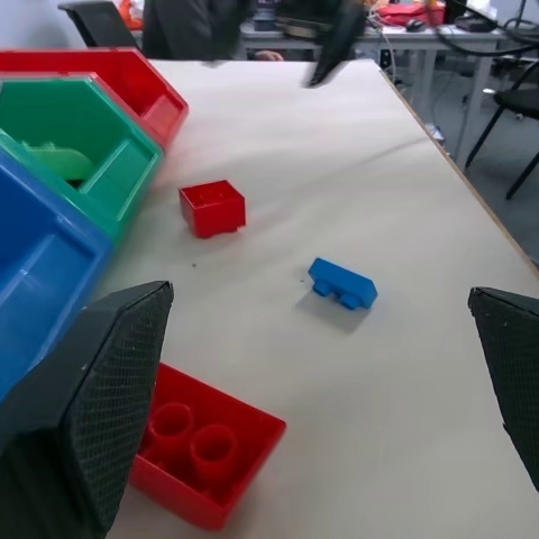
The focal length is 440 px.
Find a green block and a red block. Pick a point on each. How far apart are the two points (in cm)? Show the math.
Green block: at (115, 160), depth ≈ 24.9 cm
Red block: at (199, 483), depth ≈ 12.2 cm
Difference in the image plane ≈ 14.3 cm
Depth difference = 24.9 - 12.2 = 12.7 cm
Total distance = √(difference in the image plane² + depth difference²) = √(14.3² + 12.7²) = 19.1 cm
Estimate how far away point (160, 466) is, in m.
0.125
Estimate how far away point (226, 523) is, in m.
0.124
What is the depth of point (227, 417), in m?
0.133
